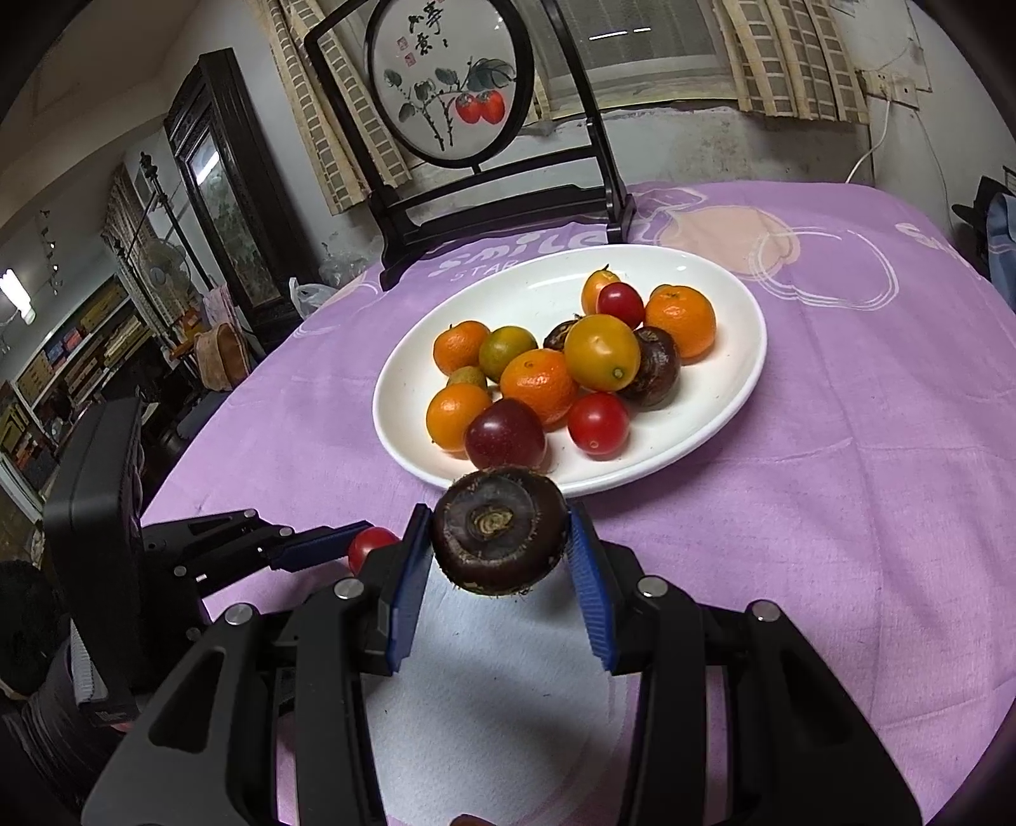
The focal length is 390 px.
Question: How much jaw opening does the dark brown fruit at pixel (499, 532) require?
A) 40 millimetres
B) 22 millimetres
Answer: A) 40 millimetres

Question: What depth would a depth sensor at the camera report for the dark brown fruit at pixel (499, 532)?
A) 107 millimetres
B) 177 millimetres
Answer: A) 107 millimetres

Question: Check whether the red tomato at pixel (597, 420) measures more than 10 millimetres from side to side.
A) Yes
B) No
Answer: A) Yes

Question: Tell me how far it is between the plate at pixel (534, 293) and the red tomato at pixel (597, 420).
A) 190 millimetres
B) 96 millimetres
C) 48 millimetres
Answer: A) 190 millimetres

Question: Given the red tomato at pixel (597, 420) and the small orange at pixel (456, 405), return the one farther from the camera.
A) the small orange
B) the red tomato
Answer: A) the small orange

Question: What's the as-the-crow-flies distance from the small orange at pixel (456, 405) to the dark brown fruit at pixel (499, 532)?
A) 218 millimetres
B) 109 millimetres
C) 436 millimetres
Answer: B) 109 millimetres

